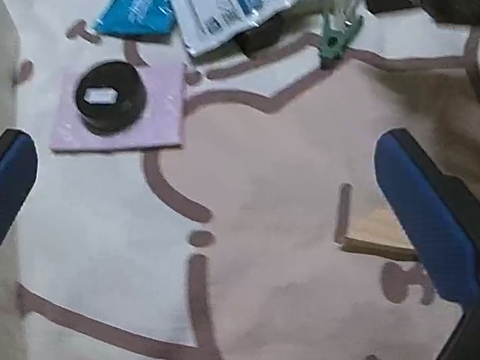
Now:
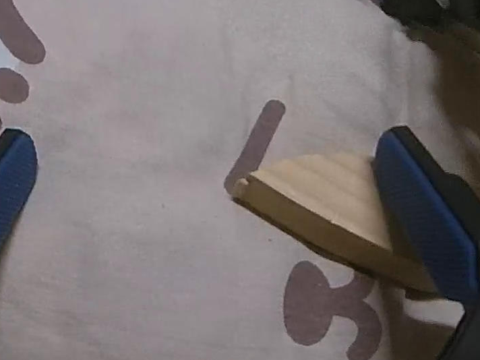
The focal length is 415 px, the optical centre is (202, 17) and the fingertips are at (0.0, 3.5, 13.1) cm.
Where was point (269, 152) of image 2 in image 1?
[351, 215]
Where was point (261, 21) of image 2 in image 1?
[322, 135]
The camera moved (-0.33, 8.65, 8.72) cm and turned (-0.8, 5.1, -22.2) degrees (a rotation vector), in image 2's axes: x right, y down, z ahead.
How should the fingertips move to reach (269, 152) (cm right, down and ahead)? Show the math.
In image 1: (351, 215)
Lens distortion: too large to triangulate
Estimated depth ≈ 11.7 cm
Right of the camera ≈ 2.0 cm
Down from the camera ≈ 4.0 cm
From the fingertips = (right, down, depth) - fingertips = (2.0, 4.0, 11.7) - (0.0, 3.5, 13.1) = (2.0, 0.5, -1.4) cm
Between the fingers? maybe
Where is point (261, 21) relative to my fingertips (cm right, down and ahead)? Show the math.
In image 1: (322, 135)
Lens distortion: too large to triangulate
Estimated depth ≈ 15.3 cm
Right of the camera = (x - centre x) · depth / focal length = (261 - 202) · 15.3 / 415 = 2.2 cm
Down from the camera = (y - centre y) · depth / focal length = (21 - 17) · 15.3 / 415 = 0.1 cm
From the fingertips = (right, down, depth) - fingertips = (2.2, 0.1, 15.3) - (0.0, 3.5, 13.1) = (2.2, -3.4, 2.2) cm
Between the fingers? no
